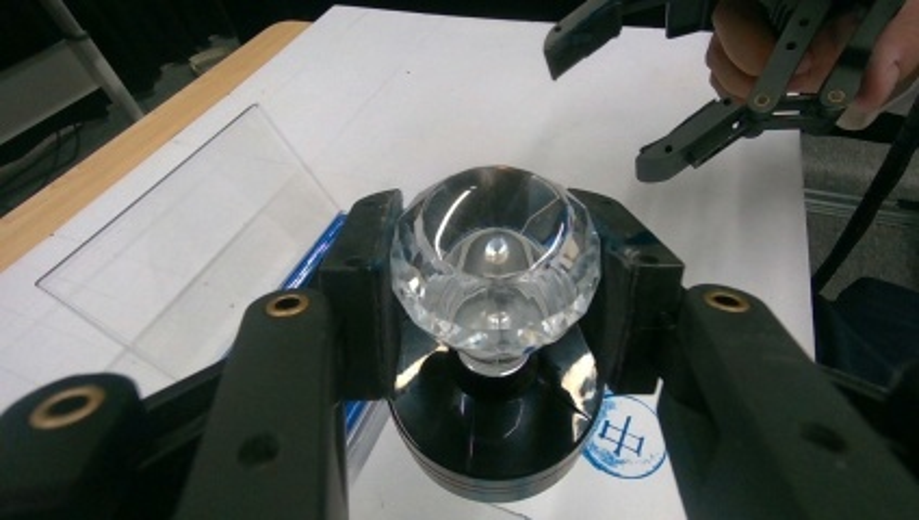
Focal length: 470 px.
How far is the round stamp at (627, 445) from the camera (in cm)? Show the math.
True size ~ 3.7 cm
Endpoints: (615, 476), (644, 404)
Apparent size = sqrt((644 - 615)**2 + (476 - 404)**2) = 78 px
Distance from the camera = focal length * true size / apparent size = 470 * 3.7 / 78 = 22.3 cm
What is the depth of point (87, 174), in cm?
42.4
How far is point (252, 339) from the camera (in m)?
0.068
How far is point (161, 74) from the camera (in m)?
1.959
